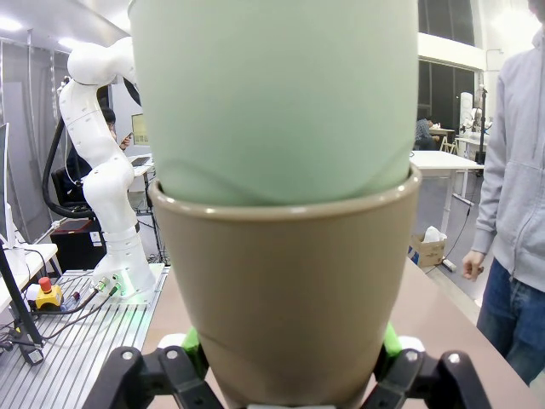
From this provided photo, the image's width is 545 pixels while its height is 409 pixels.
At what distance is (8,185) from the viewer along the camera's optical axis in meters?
2.667

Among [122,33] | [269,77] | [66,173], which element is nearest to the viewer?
[269,77]

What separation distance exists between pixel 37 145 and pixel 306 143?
484.7cm

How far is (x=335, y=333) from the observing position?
75mm

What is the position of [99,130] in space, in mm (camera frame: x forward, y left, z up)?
(692, 456, 226)

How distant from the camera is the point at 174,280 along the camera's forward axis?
0.686 m

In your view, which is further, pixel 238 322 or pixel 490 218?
pixel 490 218

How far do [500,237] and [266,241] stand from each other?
0.799m

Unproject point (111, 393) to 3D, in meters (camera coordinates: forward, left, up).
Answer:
(0.068, 0.046, -0.050)

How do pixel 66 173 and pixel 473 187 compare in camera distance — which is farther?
pixel 473 187

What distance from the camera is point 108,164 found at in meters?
0.717

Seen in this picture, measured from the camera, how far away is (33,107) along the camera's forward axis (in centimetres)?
315.7

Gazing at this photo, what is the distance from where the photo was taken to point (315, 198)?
0.210 feet

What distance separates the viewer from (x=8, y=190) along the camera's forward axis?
2.689 meters

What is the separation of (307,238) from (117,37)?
5535mm

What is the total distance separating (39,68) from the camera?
10.172 ft

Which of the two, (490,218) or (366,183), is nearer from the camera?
(366,183)

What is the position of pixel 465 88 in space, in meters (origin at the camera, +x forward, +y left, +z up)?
(5.624, -4.446, 2.965)

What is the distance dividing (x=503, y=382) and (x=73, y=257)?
253.1 cm

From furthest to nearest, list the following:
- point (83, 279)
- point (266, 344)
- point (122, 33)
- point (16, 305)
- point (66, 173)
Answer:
1. point (122, 33)
2. point (66, 173)
3. point (83, 279)
4. point (16, 305)
5. point (266, 344)

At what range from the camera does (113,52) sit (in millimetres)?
642

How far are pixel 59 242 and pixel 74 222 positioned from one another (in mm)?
348

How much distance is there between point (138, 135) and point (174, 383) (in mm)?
3362
